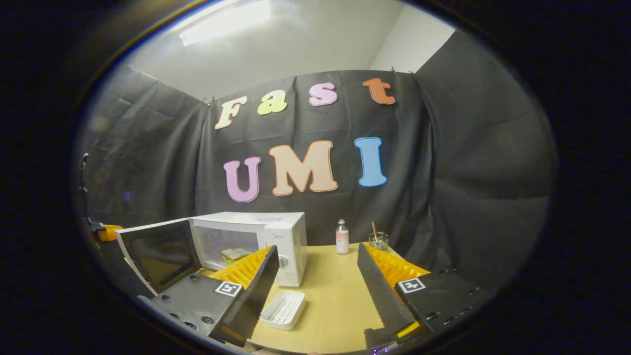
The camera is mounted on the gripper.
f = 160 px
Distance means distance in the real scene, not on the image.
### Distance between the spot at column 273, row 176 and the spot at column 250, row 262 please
32.2in

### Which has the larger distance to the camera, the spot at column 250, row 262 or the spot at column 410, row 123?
the spot at column 410, row 123

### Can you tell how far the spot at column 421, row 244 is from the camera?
29.8in

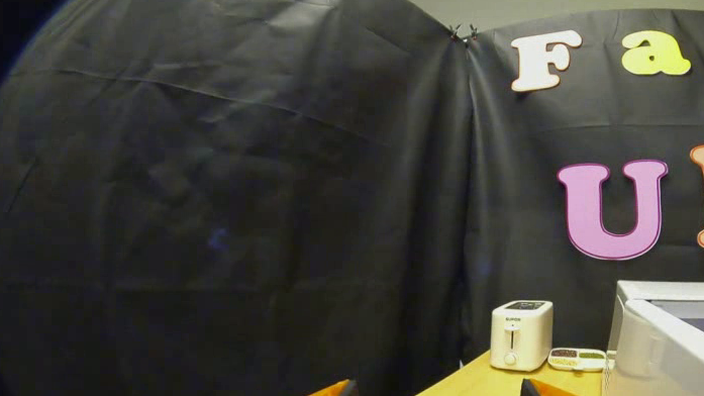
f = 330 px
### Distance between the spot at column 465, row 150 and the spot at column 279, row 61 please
25.5in

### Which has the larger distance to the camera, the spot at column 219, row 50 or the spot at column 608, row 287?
the spot at column 608, row 287

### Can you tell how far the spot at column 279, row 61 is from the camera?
23.8in

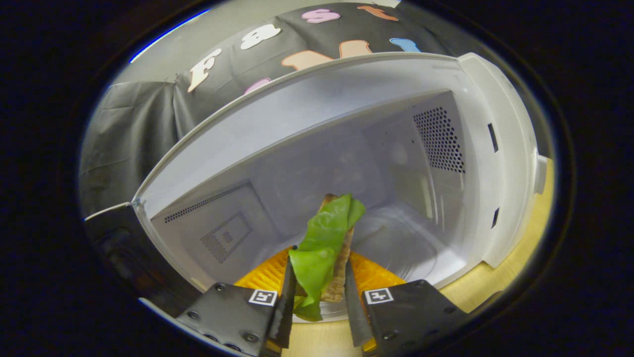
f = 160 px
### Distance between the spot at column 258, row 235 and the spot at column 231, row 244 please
3.7in

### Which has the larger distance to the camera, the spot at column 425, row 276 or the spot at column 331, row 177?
the spot at column 331, row 177

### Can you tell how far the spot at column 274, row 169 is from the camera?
14.7in

